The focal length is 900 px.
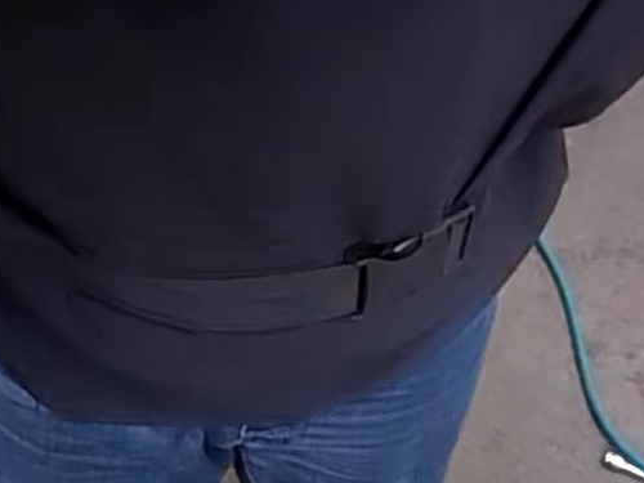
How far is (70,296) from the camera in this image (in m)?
0.379

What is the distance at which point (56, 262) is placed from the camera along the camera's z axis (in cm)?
34.5

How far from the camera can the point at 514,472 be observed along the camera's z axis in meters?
1.396

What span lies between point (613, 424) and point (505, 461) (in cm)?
18.8

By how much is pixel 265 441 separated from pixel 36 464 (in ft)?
0.505

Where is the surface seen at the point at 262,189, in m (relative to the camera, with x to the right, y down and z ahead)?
(-0.019, -0.015, 0.275)

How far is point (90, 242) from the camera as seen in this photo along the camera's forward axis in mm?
315

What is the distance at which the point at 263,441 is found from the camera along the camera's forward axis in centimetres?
59.1

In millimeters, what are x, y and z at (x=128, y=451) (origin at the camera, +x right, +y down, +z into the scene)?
(-123, 133, 552)

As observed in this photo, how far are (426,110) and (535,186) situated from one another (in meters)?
0.238

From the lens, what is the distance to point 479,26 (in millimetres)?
248

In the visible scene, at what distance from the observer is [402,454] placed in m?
0.702

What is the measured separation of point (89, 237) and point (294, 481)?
0.462m

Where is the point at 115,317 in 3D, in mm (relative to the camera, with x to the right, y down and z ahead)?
(-90, 33, 382)

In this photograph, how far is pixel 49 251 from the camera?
331 mm

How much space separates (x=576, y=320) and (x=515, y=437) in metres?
0.264

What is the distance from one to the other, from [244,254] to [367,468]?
412mm

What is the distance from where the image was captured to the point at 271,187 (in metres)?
0.276
